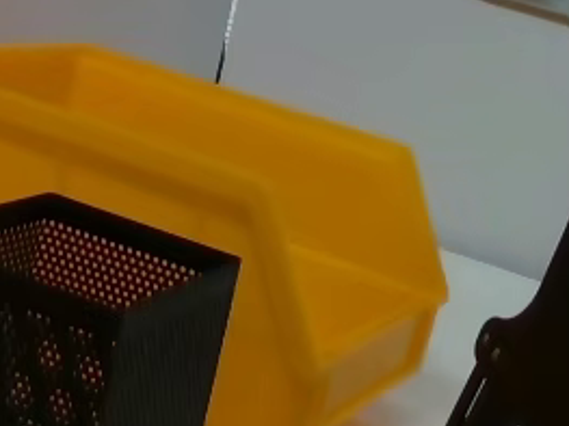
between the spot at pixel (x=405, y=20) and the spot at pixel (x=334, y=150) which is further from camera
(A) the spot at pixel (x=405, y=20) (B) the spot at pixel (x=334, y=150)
(A) the spot at pixel (x=405, y=20)
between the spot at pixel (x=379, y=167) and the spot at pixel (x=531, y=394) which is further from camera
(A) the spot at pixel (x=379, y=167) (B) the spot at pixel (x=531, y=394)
(A) the spot at pixel (x=379, y=167)
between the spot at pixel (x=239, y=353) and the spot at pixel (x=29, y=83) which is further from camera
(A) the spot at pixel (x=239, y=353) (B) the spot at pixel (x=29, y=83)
(B) the spot at pixel (x=29, y=83)
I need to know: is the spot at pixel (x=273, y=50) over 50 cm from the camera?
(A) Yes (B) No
(A) Yes
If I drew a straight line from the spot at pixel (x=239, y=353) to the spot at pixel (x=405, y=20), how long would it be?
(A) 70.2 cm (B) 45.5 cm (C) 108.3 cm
(B) 45.5 cm
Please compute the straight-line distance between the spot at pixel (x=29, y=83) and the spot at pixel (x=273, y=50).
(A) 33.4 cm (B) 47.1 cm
(A) 33.4 cm
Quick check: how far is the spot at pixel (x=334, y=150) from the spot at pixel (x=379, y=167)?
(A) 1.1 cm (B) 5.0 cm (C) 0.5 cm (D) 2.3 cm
(D) 2.3 cm
